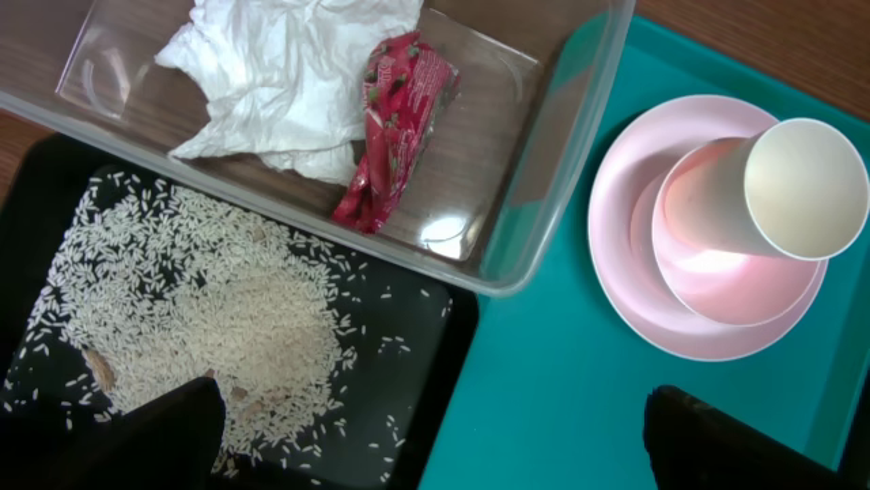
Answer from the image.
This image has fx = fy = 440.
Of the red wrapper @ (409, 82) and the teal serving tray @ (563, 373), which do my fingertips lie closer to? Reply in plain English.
Relative to the fingertips, the closer of the red wrapper @ (409, 82) and the teal serving tray @ (563, 373) is the red wrapper.

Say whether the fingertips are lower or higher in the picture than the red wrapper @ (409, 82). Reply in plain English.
The fingertips are lower in the picture.

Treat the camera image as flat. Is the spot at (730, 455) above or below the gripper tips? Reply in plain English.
The spot at (730, 455) appears below the gripper tips in the camera image.

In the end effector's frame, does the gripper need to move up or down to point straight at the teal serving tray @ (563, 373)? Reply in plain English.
In the gripper's own frame, the vertical direction toward the teal serving tray @ (563, 373) is down.

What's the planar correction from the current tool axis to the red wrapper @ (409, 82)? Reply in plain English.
To center the red wrapper @ (409, 82) on the tool axis, the gripper moves 0.6in to the left and 1.7in up.

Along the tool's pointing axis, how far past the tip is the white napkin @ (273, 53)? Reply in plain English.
The remaining forward travel before the fingers are even with the white napkin @ (273, 53) is 8.4in.

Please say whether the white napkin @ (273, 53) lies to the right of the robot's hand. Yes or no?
No

